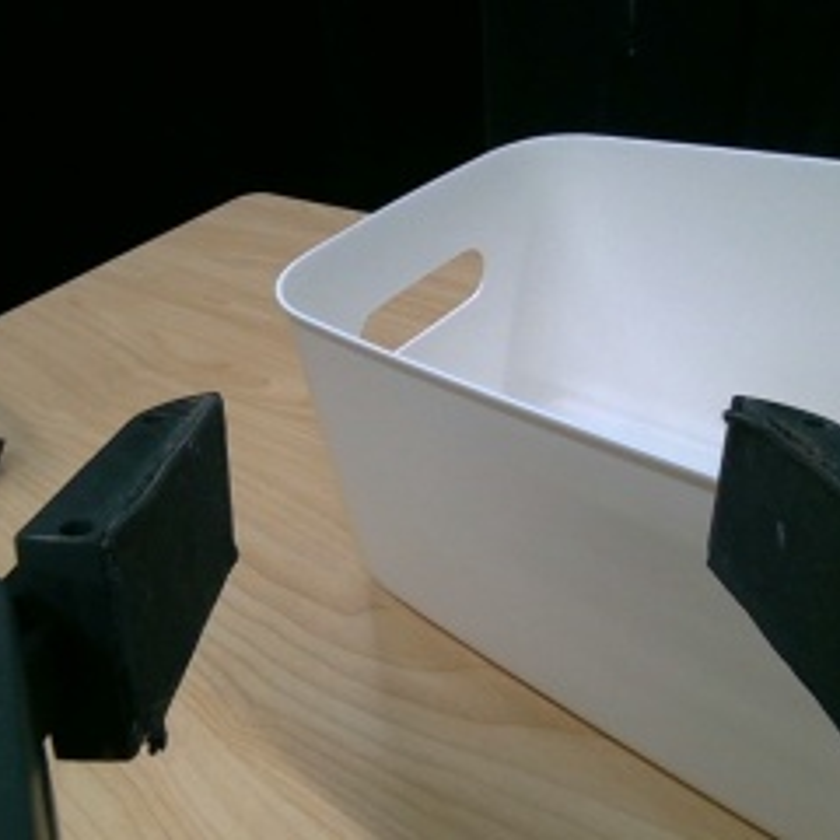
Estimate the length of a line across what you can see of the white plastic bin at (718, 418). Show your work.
True size ≈ 23.1 cm
Endpoints: (680, 774), (747, 151)
Size in the image = √((747 - 680)² + (774 - 151)²) = 627 px
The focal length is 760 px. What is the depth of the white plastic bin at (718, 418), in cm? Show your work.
Depth = focal length × true size / size in the image = 760 × 23.1 / 627 = 28.0 cm
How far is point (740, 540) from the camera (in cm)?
9.6
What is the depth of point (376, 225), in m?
0.301
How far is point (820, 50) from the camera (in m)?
1.740
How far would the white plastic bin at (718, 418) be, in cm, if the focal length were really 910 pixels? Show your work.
Depth = focal length × true size / size in the image = 910 × 23.1 / 627 = 33.5 cm
